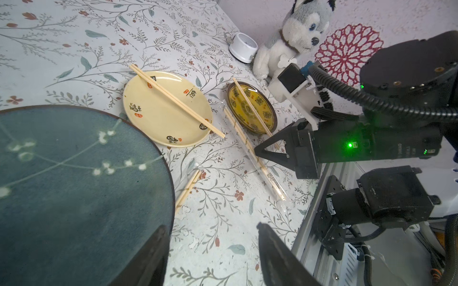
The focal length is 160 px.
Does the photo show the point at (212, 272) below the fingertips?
Yes.

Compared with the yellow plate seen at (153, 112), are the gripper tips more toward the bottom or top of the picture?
Bottom.

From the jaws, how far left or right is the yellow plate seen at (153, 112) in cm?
10.4 cm left.

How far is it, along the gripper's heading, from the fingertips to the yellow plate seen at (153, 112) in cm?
19.0 cm.

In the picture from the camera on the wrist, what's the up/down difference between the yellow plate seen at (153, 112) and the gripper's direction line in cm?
1.0 cm up.

